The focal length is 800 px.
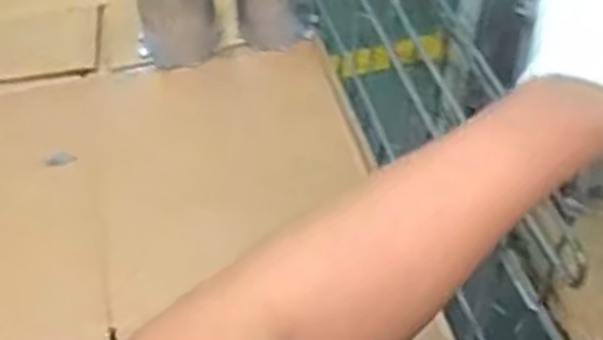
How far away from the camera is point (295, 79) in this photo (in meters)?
0.899

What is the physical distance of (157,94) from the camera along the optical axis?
2.981 ft

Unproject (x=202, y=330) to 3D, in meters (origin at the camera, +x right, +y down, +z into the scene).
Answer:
(-0.037, 0.060, 0.293)

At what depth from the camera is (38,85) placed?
0.929 m

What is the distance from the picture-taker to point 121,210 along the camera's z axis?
2.586ft

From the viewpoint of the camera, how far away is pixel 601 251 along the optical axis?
553 mm

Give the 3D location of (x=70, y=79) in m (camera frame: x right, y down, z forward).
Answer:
(-0.269, -0.103, 0.932)

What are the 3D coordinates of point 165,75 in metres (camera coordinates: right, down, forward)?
(-0.157, -0.106, 0.923)

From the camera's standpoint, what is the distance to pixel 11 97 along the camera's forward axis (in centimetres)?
91.0

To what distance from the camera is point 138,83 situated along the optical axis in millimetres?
927

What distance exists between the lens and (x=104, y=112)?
89.6 cm

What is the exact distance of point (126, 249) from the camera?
2.483 ft
